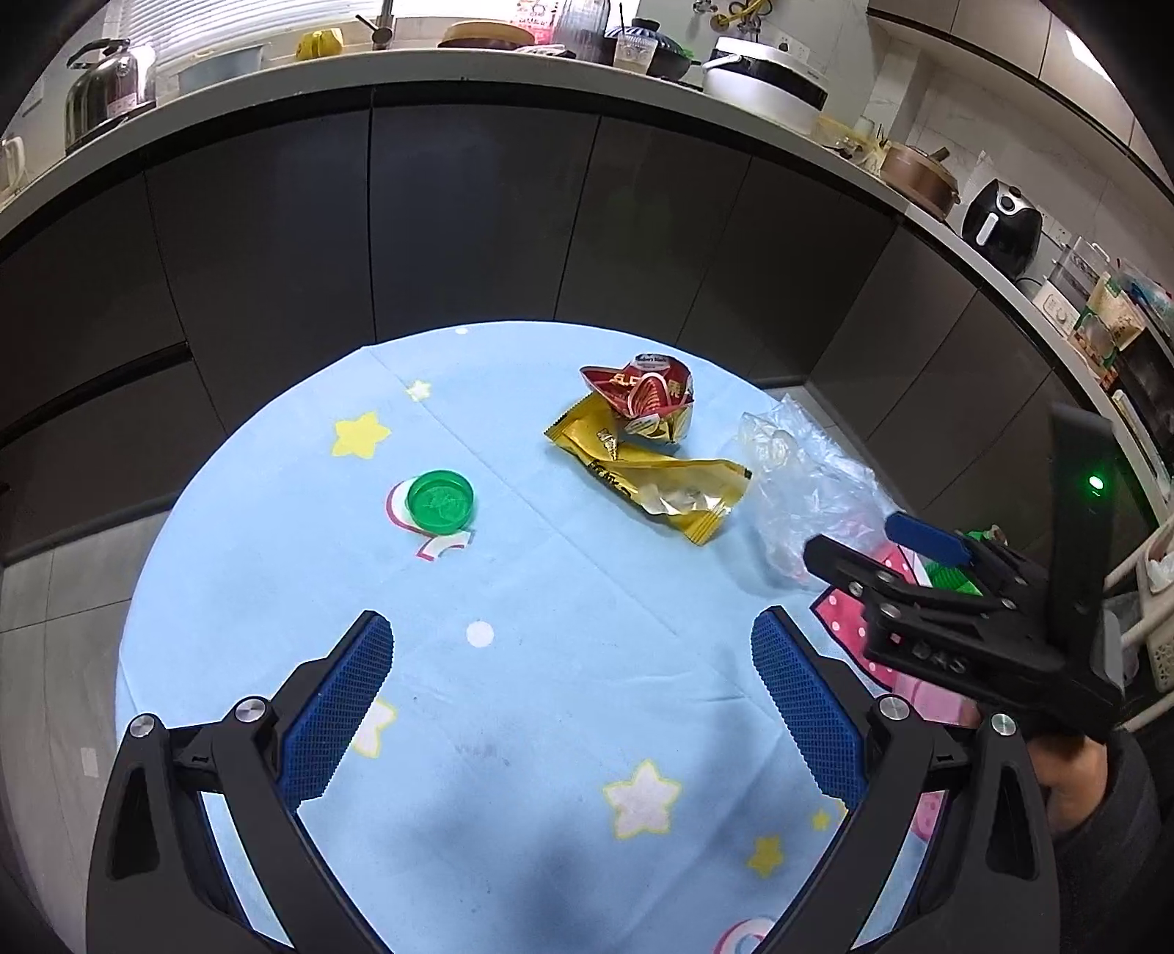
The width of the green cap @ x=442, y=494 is 3.7 centimeters.
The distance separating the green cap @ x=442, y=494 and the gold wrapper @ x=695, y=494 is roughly 14.6 centimeters.
